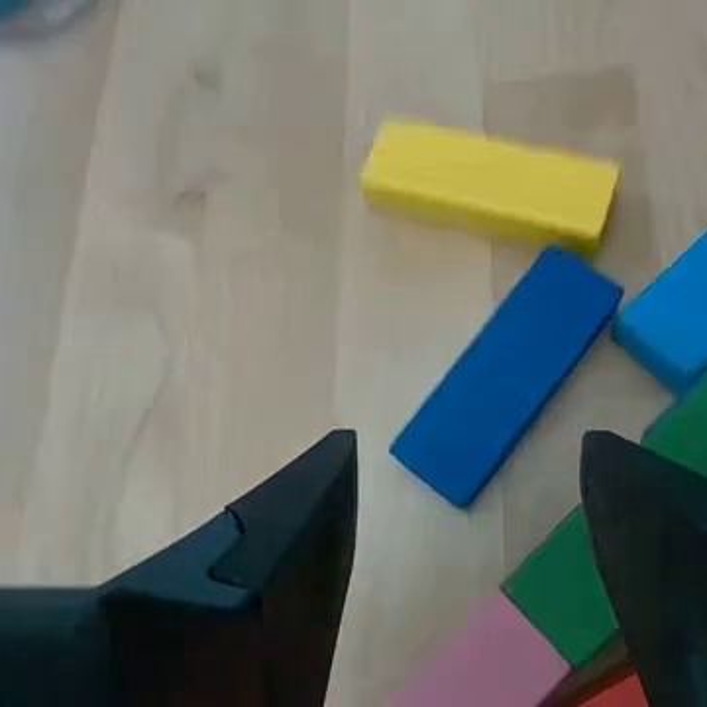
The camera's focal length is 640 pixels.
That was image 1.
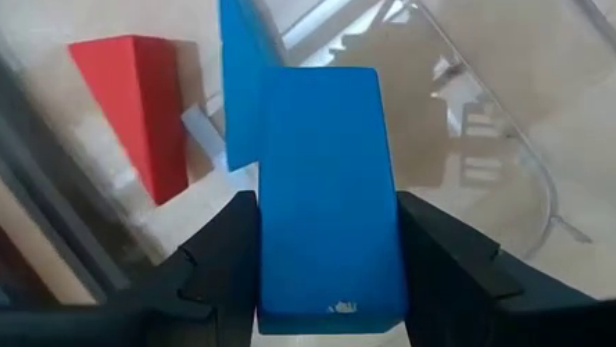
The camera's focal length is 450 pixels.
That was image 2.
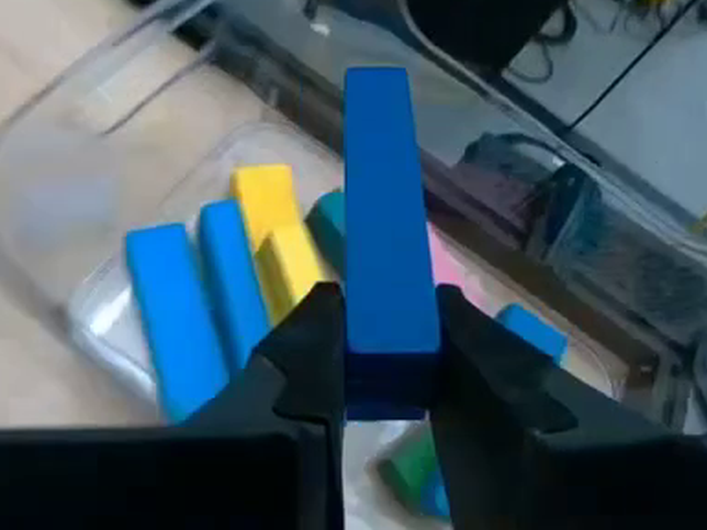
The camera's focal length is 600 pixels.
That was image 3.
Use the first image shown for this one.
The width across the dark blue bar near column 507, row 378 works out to 0.025 m.
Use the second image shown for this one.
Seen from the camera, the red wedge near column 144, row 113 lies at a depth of 0.157 m.
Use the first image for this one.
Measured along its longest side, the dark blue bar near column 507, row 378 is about 0.072 m.
